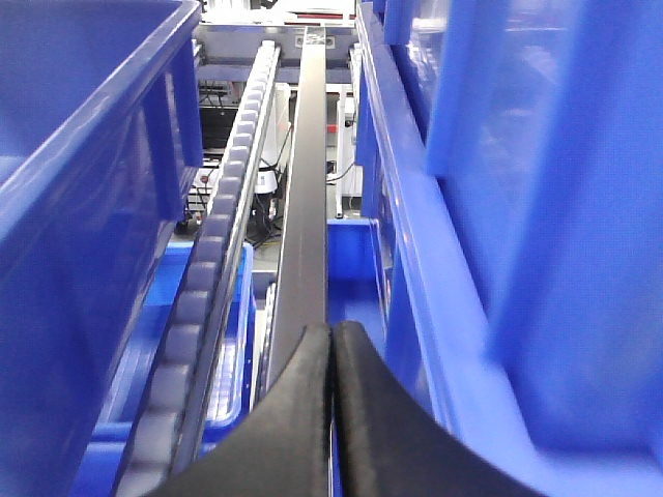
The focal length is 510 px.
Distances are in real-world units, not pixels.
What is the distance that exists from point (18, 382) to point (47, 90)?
38.1 cm

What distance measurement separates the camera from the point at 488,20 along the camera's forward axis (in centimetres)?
17.7

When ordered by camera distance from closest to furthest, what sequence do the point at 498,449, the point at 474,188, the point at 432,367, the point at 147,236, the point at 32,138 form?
the point at 498,449, the point at 432,367, the point at 474,188, the point at 147,236, the point at 32,138

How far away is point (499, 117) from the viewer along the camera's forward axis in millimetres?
166

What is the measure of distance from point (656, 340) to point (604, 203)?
0.132 feet

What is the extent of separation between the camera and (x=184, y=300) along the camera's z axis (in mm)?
397

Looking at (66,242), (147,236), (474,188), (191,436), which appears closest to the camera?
(474,188)

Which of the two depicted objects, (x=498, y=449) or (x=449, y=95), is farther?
(x=449, y=95)

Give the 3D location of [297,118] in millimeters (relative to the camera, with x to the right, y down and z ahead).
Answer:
(-48, -164, 742)

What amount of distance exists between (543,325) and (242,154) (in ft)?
1.574

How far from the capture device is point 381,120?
0.967 feet

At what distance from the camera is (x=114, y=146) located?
308mm

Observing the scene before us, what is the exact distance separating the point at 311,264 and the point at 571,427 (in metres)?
0.316

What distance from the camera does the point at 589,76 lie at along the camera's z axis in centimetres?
12.4

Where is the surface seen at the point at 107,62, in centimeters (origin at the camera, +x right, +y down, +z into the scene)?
(-21.5, -16.2, 49.6)

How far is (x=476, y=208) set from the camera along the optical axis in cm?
18.6

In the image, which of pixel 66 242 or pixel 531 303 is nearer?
pixel 531 303

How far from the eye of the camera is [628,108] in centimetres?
11.9

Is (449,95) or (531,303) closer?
(531,303)

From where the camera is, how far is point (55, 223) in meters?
0.237

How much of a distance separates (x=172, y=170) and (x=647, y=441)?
37.2 cm

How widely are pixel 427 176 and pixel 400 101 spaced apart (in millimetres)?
95

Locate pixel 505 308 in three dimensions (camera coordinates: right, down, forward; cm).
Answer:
(4.8, 2.1, 14.2)
